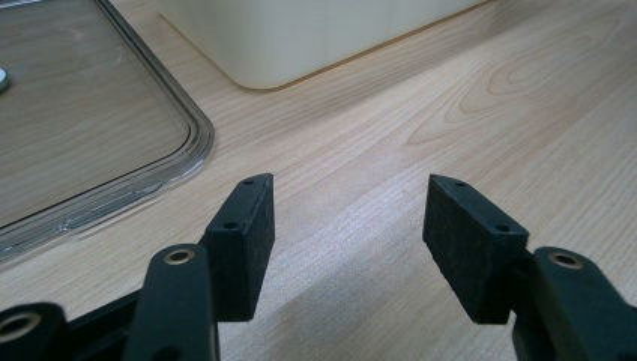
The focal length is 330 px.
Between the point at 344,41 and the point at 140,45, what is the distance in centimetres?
15.2

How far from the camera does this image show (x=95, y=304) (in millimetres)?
117

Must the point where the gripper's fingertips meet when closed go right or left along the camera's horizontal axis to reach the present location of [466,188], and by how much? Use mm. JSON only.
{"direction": "right", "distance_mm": 30}

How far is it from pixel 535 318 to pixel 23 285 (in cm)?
16.4

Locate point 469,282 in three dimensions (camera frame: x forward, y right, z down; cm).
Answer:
(7.6, 3.6, 2.4)

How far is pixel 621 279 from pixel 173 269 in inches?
6.18

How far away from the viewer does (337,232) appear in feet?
0.452

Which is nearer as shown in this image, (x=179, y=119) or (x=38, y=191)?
(x=38, y=191)

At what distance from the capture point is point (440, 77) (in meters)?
0.215

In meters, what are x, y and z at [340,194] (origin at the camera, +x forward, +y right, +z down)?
(0.151, 0.011, 0.007)

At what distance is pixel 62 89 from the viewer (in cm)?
20.7

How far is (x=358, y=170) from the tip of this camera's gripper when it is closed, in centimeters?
5.1

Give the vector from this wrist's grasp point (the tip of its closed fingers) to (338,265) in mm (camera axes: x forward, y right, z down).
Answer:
(15, -2, 27)

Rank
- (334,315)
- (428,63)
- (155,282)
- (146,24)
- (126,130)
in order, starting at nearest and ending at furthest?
(155,282)
(334,315)
(126,130)
(428,63)
(146,24)

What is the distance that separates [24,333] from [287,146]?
0.435 feet

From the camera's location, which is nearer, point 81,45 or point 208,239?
point 208,239

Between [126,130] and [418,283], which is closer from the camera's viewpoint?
[418,283]

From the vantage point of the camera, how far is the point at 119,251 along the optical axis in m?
0.131

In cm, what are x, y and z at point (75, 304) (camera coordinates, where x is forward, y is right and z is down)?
(11.7, -8.7, 4.5)

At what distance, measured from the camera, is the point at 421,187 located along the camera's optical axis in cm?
15.4

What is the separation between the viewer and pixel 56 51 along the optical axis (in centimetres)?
23.9

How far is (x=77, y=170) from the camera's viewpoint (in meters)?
0.160

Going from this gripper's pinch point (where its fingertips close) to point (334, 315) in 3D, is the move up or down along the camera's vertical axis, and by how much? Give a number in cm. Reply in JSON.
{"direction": "down", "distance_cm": 4.1}

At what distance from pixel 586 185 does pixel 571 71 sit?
111 millimetres

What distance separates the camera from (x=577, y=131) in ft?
0.586

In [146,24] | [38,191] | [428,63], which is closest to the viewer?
[38,191]

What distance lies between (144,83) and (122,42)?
6.9 centimetres
